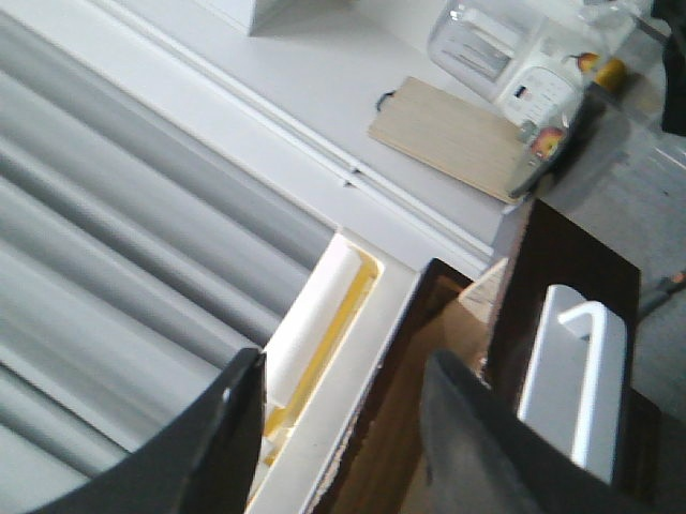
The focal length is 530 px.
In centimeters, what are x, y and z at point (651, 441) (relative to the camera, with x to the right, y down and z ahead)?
(22.2, 14.9, 38.4)

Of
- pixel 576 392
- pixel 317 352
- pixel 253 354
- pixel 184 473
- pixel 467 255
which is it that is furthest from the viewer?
pixel 467 255

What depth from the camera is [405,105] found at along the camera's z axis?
4.794ft

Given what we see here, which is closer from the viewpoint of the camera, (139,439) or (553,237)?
(553,237)

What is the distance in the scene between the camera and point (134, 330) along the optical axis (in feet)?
2.760

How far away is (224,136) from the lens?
117.2 centimetres

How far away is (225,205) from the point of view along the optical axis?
109.2 cm

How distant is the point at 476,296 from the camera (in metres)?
0.392

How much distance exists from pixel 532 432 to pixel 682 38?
0.409 meters

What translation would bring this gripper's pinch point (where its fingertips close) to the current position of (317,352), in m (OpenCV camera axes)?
(-0.016, 0.044, 0.232)

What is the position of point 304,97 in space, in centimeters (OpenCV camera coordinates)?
(-9.7, -34.7, 133.1)

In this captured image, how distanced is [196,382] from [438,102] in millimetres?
1042

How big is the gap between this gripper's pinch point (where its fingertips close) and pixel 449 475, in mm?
32

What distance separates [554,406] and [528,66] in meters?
1.197

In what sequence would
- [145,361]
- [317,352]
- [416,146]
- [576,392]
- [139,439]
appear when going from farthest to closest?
[416,146] → [145,361] → [139,439] → [317,352] → [576,392]

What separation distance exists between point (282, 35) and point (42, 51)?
58.1 centimetres

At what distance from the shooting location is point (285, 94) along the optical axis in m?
1.314

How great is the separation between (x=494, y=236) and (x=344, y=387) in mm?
981

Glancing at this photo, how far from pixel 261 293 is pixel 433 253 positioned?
0.395 m

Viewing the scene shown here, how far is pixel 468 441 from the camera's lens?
0.082 m

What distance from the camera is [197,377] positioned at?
2.735 feet

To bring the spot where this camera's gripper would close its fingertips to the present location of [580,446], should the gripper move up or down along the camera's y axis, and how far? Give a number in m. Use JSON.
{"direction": "down", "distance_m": 0.044}

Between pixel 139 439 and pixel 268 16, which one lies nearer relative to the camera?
pixel 139 439

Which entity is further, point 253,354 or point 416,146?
point 416,146

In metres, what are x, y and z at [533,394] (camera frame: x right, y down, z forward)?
(0.083, 0.070, 0.233)

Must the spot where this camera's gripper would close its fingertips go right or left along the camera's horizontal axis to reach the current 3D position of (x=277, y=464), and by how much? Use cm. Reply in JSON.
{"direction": "left", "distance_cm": 3.7}

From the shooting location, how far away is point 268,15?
143.0cm
